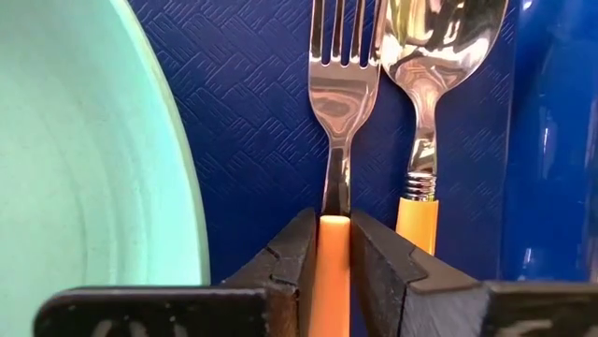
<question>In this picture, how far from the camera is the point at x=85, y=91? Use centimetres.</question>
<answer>8.5 centimetres</answer>
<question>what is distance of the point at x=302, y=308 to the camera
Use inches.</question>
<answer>2.6 inches</answer>
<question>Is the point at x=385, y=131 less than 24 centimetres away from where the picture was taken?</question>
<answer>Yes</answer>
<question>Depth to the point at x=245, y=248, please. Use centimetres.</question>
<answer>10.7 centimetres</answer>
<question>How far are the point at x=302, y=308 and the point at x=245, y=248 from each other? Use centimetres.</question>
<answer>4.5 centimetres</answer>
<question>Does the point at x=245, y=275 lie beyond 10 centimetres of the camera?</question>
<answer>No</answer>
